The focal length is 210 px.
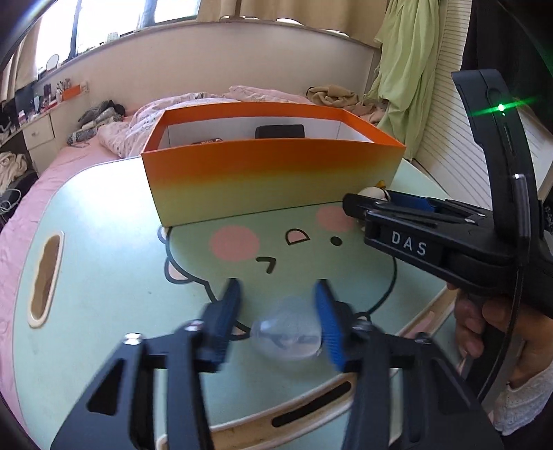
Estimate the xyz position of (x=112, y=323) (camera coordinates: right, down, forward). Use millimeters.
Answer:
(-106, 59, 97)

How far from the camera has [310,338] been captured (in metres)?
0.111

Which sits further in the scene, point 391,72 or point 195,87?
point 195,87

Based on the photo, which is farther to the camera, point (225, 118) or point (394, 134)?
point (394, 134)

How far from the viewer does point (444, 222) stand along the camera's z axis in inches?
3.44

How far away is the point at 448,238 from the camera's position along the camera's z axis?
0.066m

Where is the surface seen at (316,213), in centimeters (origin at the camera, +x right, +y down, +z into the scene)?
(3.7, -1.7, 19.3)

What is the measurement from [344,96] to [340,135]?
0.843m

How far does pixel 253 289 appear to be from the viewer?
0.133m

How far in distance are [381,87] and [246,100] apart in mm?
594

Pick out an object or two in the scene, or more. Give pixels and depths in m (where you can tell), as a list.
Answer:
- slot handle (45, 281)
- mint-green table (103, 284): 0.114 m
- orange box (273, 179): 0.160 m

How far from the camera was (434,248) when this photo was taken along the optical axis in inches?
2.84

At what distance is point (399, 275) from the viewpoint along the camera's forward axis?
15.2 centimetres

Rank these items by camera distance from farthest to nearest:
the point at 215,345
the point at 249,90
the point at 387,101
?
the point at 387,101, the point at 249,90, the point at 215,345

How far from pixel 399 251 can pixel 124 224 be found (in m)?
0.207

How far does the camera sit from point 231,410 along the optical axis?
0.079 meters

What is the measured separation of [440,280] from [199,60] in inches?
54.33

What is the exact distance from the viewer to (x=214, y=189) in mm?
149
